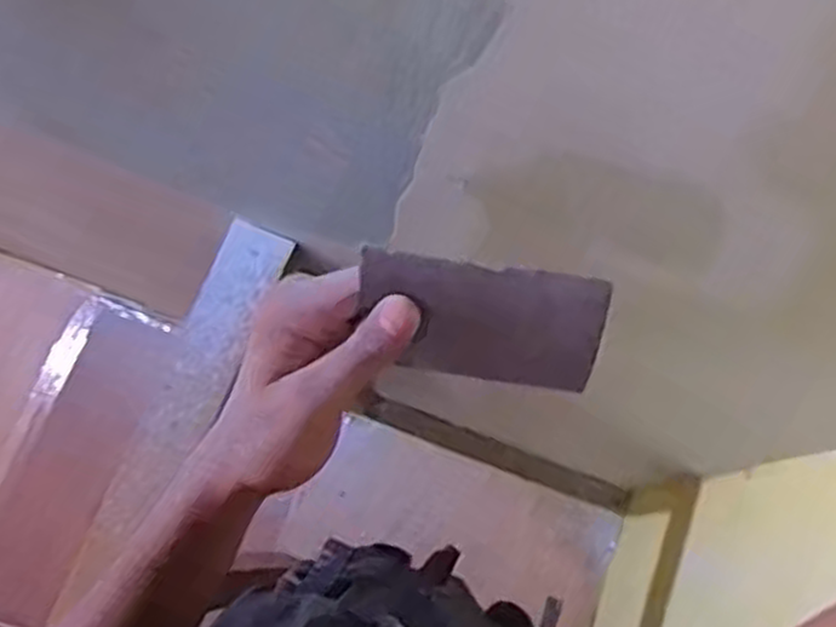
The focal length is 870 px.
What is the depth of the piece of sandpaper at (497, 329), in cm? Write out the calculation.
Edge pixels: (357, 303), (602, 338)
Actual size ≈ 10.3 cm
Size in the image = sqrt((602 - 357)^2 + (338 - 303)^2) = 247 px
Distance from the camera = focal length * actual size / size in the image = 870 * 10.3 / 247 = 36.3 cm
